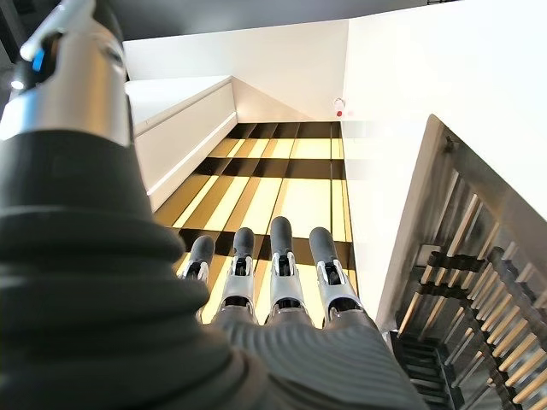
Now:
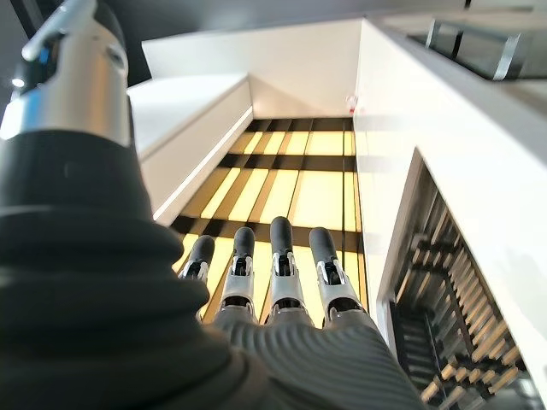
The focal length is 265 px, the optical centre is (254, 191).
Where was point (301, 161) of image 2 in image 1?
[285, 167]
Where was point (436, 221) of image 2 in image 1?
[454, 225]
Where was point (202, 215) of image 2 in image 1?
[175, 224]
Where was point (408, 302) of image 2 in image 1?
[414, 334]
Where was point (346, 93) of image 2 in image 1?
[333, 97]
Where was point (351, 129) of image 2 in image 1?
[339, 135]
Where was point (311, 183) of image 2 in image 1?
[296, 190]
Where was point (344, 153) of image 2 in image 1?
[331, 158]
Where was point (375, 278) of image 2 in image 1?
[370, 302]
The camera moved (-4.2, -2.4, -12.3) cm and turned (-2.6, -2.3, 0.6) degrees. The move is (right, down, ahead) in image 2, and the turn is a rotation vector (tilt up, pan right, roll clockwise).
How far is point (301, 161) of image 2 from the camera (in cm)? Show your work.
Match in image 1: (285, 167)
Lens distortion: small
With the camera's turn undone = (285, 167) rotated by (2.6, 2.3, -0.6) degrees = (296, 154)
Disparity in y = 154 − 161 = -7 px, too small to triangulate
Estimated depth ≈ 147.8 cm
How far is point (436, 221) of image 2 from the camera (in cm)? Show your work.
Match in image 1: (454, 225)
Lens distortion: small
With the camera's turn undone = (454, 225) rotated by (2.6, 2.3, -0.6) degrees = (471, 212)
Disparity in x = 471 − 436 = 35 px
Pixels from centre = 471 − 254 = 217 px
Depth = (focal length × move right − pixels from centre × move ahead) ÷ disparity = (265 × (-4.2) − 217 × (-12.3)) ÷ 35 = (-1113 − (-2669.1)) ÷ 35 = 1556.1 ÷ 35 = 44.5 cm
